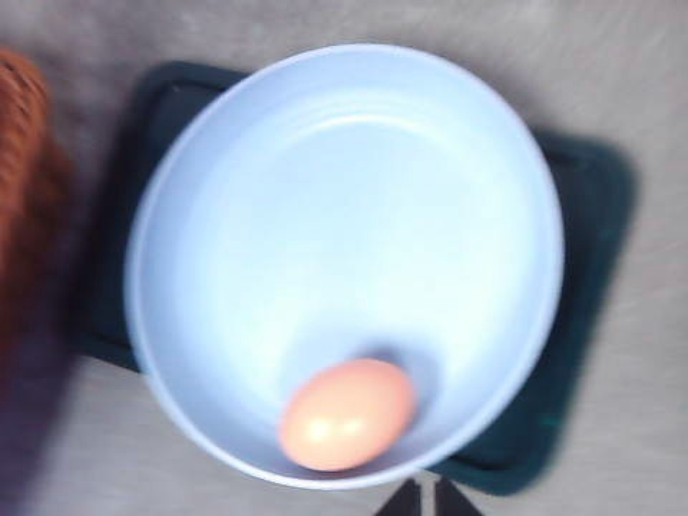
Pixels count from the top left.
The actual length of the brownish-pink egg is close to 2.3 in.
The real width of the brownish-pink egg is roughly 1.6 in.
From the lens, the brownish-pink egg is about 10.3 in away.
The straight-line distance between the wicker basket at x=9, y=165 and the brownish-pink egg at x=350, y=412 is 7.6 in.
